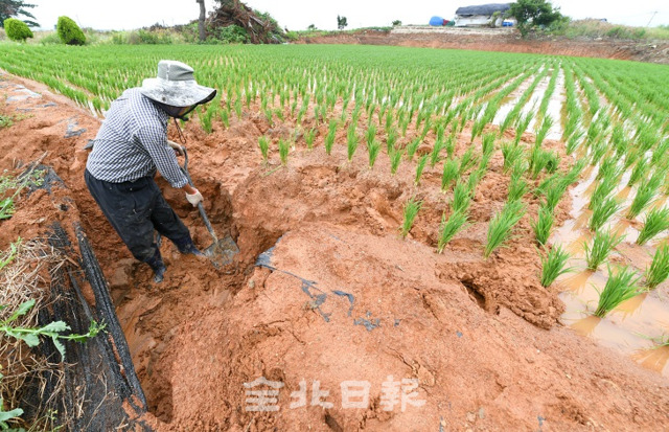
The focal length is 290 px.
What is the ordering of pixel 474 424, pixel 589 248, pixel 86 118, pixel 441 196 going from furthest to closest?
pixel 86 118 → pixel 441 196 → pixel 589 248 → pixel 474 424

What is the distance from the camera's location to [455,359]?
1290mm

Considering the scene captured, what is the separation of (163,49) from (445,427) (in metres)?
15.0

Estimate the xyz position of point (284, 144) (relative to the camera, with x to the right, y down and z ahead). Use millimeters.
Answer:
(-495, -708, 2844)

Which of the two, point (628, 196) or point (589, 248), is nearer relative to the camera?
point (589, 248)

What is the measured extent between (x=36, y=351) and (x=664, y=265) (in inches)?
123

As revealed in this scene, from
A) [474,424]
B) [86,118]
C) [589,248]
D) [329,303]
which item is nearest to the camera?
[474,424]

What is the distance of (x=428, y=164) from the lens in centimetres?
292

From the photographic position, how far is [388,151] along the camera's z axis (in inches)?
119

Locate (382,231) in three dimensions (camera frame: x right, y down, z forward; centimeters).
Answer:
(36, 12, 216)

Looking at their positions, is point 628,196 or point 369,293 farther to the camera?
point 628,196

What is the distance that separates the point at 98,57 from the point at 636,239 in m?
12.4

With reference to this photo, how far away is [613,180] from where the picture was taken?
2.49 metres

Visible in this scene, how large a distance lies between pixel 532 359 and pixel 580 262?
3.30ft

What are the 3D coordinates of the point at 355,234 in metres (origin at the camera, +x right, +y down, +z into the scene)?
(0.16, 0.14, 2.10)

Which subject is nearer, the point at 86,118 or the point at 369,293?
the point at 369,293

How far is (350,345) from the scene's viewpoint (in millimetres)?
1353

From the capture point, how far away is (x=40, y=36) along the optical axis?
20.2m

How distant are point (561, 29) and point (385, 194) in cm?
3185

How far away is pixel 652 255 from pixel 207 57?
1175 cm

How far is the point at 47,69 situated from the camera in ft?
20.1

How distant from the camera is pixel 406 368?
1255 millimetres

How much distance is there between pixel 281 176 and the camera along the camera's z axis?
9.11 ft
